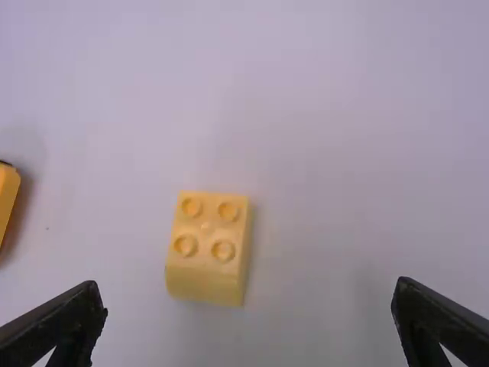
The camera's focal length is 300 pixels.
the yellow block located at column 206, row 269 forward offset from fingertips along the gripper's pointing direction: 1 in
